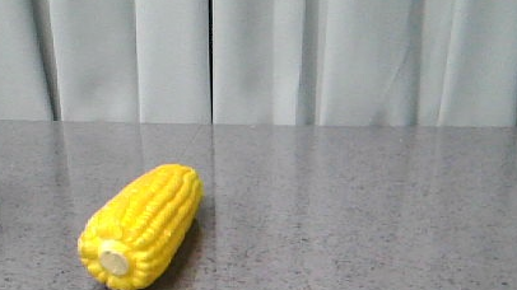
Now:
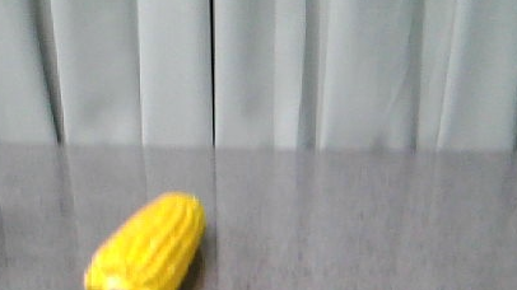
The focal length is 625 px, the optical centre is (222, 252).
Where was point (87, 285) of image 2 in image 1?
[81, 249]
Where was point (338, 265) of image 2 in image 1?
[337, 233]
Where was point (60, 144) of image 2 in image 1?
[56, 121]
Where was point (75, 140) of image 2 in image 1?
[71, 118]
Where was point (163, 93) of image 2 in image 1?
[160, 69]
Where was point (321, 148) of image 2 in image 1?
[320, 124]
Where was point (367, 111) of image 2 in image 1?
[367, 87]
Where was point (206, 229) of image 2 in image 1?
[204, 199]
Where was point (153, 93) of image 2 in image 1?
[150, 69]
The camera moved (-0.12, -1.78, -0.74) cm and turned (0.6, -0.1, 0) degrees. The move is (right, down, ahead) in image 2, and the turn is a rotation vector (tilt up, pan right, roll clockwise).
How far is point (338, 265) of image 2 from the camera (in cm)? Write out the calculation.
In image 1: (337, 233)
Lens distortion: small
Without the rotation = (337, 233) rotated by (-0.6, 0.1, 0) degrees = (338, 240)
Parallax in y = 240 - 265 = -25 px
Pixels from centre = 240 - 252 = -12 px
Depth = (focal length * move down - pixels from centre * move ahead) / parallax = (625 * (-1.78) - (-12) * (-0.74)) / (-25) = (-1112.5 - 8.88) / (-25) = -1121.38 / (-25) = 44.9 cm
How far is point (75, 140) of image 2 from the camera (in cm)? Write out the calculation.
In image 1: (71, 118)
Lens distortion: small
Without the rotation = (71, 118) rotated by (-0.6, 0.1, 0) degrees = (72, 125)
Parallax in y = 125 - 140 = -15 px
Pixels from centre = 125 - 252 = -127 px
Depth = (focal length * move down - pixels from centre * move ahead) / parallax = (625 * (-1.78) - (-127) * (-0.74)) / (-15) = (-1112.5 - 93.98) / (-15) = -1206.48 / (-15) = 80.4 cm
